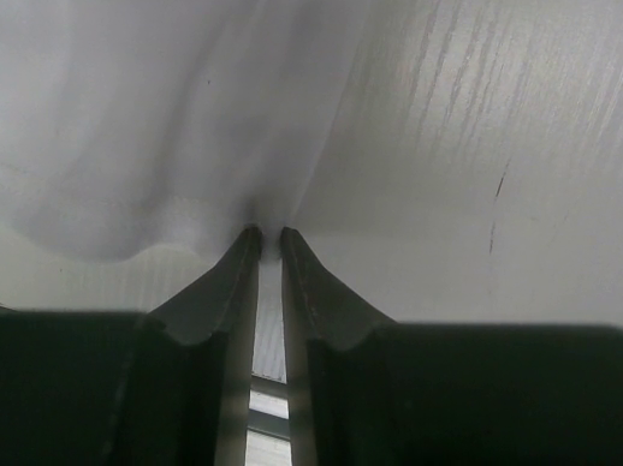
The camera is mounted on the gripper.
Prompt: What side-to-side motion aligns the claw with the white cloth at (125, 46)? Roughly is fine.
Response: Left: 5 cm

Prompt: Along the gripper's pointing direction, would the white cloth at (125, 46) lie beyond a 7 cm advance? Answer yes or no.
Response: No

